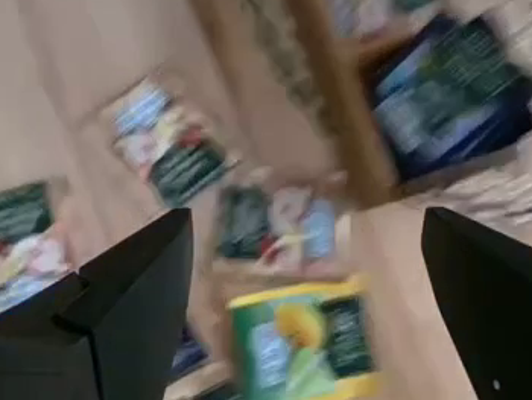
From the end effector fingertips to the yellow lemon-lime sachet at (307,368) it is nineteen centimetres.
